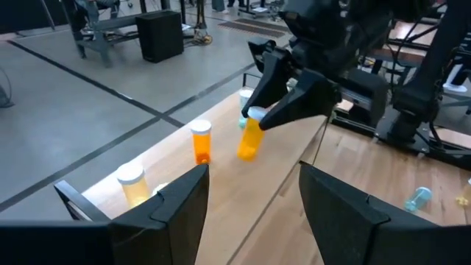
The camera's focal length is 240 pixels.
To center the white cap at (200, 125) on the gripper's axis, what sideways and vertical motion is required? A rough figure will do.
Aligning the claw with the white cap at (200, 125) in the end effector's frame takes 6 centimetres to the left and 4 centimetres down.
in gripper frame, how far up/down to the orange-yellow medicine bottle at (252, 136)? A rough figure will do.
In the gripper's own frame, the vertical correction needed to align with the orange-yellow medicine bottle at (252, 136) is 4 centimetres down.
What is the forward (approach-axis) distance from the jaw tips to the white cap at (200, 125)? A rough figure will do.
For the fingertips to be even with the white cap at (200, 125), the arm must advance 20 centimetres.
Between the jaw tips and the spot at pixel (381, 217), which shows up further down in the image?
In the image, the spot at pixel (381, 217) appears further down.
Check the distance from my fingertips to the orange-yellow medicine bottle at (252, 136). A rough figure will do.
Measured from the fingertips, the orange-yellow medicine bottle at (252, 136) is 17 centimetres away.
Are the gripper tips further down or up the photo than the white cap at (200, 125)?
In the photo, the gripper tips appear further down.
